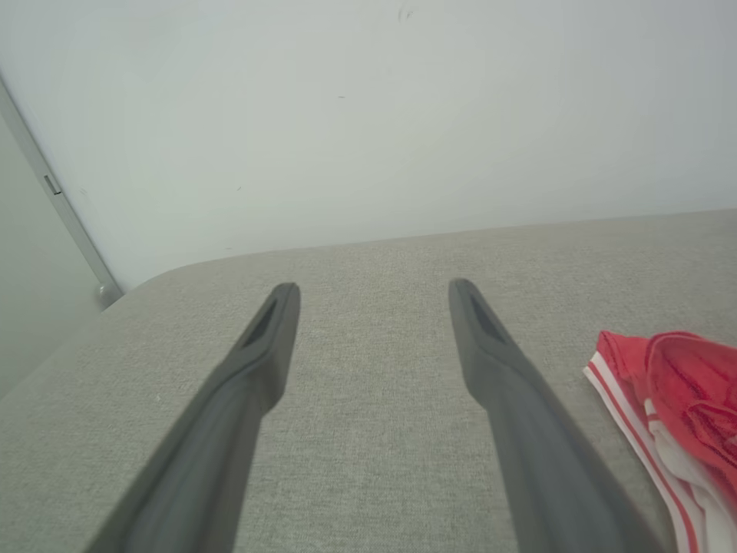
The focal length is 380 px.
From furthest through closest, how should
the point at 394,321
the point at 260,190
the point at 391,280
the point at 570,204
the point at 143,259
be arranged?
the point at 143,259 > the point at 260,190 > the point at 570,204 > the point at 391,280 > the point at 394,321

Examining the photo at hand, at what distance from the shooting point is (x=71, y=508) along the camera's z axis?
0.727ft

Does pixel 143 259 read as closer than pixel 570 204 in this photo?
No

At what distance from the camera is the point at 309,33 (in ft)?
1.70

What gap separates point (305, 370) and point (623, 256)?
29.7cm

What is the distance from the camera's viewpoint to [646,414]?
0.583ft

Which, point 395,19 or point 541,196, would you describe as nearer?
point 395,19

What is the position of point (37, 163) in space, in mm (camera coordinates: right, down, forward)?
(-586, -199, 672)

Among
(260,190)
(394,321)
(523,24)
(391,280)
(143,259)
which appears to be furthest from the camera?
(143,259)

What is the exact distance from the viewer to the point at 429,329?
290 mm

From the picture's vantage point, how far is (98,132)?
2.109ft

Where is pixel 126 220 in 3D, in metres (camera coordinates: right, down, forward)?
(-0.460, -0.107, 0.733)

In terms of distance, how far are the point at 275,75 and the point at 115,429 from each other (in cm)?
49.5

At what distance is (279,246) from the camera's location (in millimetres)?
704

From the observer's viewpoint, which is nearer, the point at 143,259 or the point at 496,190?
the point at 496,190

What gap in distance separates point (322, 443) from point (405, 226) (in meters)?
0.47

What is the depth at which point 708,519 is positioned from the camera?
0.15 metres

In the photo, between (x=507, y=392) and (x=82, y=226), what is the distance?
0.91 m

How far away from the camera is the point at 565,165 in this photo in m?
0.55

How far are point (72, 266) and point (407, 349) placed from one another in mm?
755

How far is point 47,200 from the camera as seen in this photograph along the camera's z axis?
690 millimetres

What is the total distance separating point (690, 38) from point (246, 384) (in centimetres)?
67.5

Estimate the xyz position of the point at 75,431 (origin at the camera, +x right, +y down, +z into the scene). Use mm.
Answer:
(-209, 111, 276)
